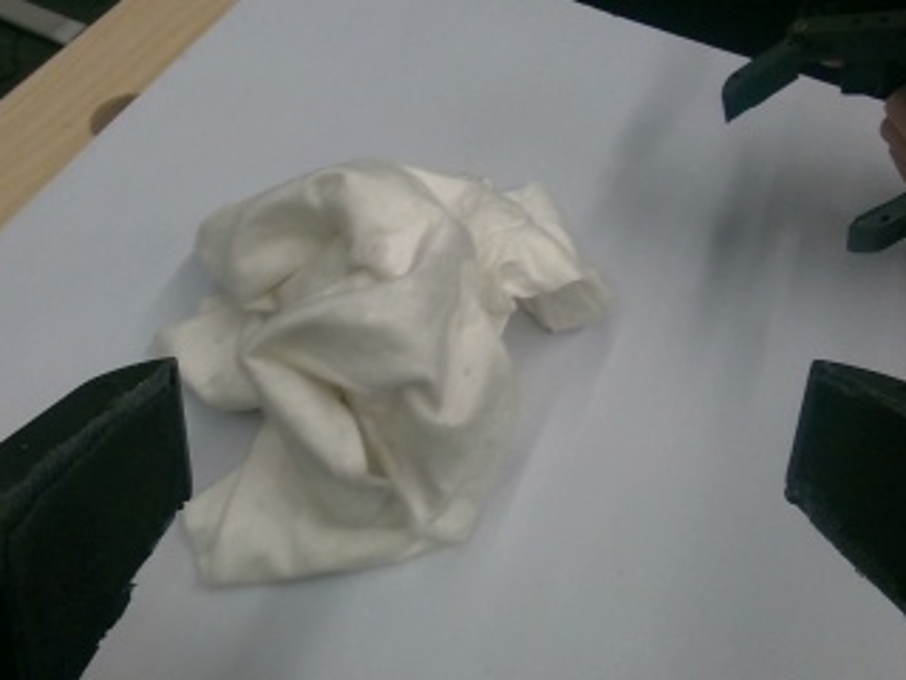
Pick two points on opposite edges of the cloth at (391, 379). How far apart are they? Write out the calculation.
Physical size ≈ 16.7 cm
Edges: (360, 163), (416, 553)
Apparent size = sqrt((416 - 360)^2 + (553 - 163)^2) = 394 px
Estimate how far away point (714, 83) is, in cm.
44.0
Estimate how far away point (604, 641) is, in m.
0.262
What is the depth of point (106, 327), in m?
0.317
